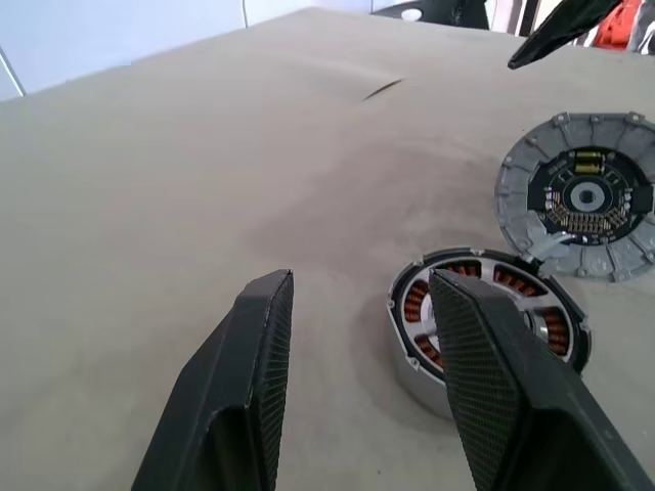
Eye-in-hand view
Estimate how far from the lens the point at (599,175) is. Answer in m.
0.174
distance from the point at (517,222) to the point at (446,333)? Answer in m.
0.117
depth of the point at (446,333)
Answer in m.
0.096
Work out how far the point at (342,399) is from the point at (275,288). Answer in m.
0.108
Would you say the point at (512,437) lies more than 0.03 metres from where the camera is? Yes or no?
yes
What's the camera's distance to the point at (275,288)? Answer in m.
0.087
